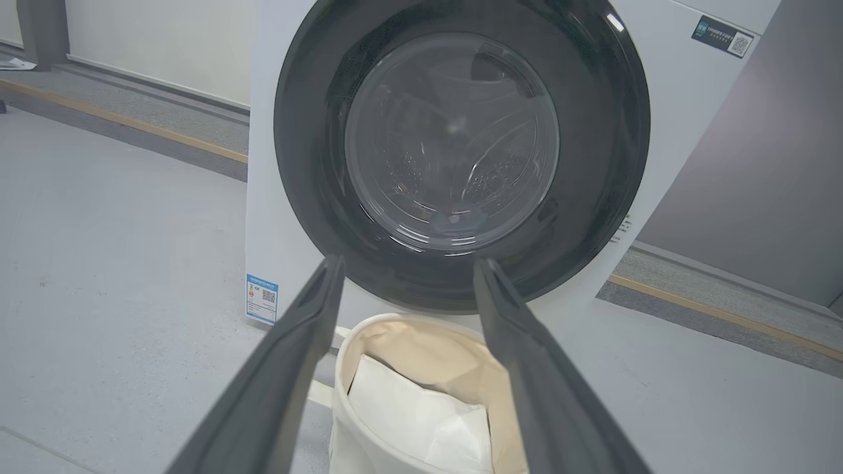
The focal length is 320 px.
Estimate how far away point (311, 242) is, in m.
0.572
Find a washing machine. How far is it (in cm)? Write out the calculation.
Position in the image: (478, 127)
Endpoints: (248, 168), (679, 168)
Size in pixels = 679 - 248 = 431 px
Physical size ≈ 62.9 cm
Distance = focal length * physical size / size in pixels = 320 * 62.9 / 431 = 46.7 cm
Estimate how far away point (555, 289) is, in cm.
52.7
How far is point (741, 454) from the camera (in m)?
0.736
